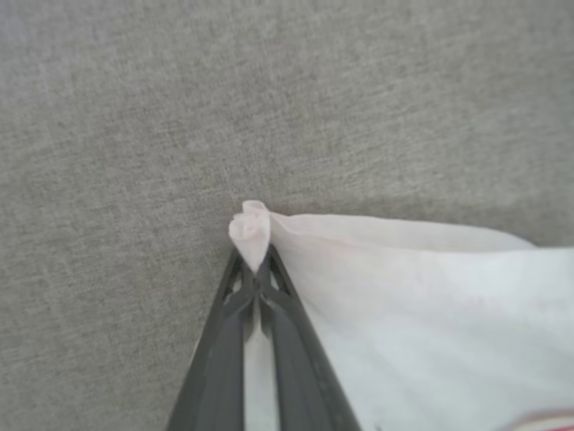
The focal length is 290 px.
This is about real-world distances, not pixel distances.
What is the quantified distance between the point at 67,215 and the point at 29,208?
14mm

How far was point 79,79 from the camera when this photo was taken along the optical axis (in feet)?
0.283

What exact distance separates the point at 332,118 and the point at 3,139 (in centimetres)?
11.0

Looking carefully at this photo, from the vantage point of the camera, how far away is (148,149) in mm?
92

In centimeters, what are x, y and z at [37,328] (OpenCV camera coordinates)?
(-8.8, 4.0, 9.6)

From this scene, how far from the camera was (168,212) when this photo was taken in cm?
9.5

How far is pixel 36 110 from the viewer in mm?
86

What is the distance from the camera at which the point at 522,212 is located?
0.110 meters

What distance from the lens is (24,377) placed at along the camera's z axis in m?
0.098

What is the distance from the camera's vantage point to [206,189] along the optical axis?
96mm

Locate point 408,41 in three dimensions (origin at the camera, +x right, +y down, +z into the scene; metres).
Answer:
(0.040, -0.057, 0.097)

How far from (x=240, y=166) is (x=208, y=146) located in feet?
0.041

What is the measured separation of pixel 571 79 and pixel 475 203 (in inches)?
2.18

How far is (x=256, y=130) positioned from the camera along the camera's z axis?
0.314ft

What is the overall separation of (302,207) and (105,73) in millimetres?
77

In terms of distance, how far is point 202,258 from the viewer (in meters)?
0.099

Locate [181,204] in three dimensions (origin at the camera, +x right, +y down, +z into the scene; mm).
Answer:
(-35, -4, 96)
